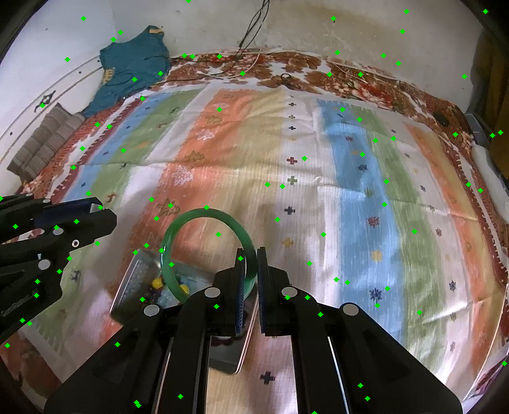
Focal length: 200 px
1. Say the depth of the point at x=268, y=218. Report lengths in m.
0.285 meters
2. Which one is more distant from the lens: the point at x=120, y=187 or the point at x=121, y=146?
The point at x=121, y=146
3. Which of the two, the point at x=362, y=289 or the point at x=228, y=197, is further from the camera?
The point at x=228, y=197
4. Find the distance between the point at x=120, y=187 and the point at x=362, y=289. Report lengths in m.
0.441 meters
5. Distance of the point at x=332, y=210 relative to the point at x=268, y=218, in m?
0.103 meters
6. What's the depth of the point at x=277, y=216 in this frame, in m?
0.287 meters
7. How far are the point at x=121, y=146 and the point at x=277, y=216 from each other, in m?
0.422 meters
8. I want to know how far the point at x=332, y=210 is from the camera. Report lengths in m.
0.288 meters
